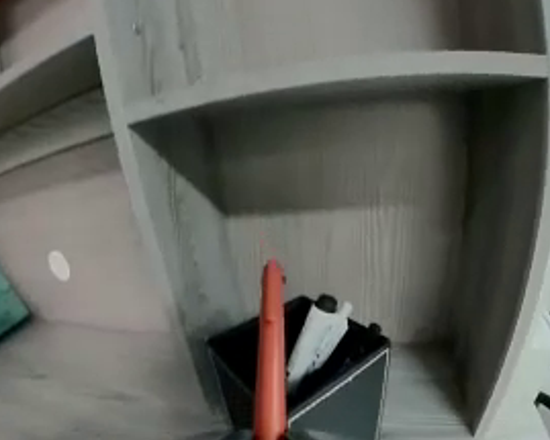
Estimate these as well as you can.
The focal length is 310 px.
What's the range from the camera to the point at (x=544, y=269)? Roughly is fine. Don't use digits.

one hundred fifty millimetres

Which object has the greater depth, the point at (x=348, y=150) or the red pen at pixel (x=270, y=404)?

the point at (x=348, y=150)

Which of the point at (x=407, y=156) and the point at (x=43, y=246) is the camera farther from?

the point at (x=43, y=246)

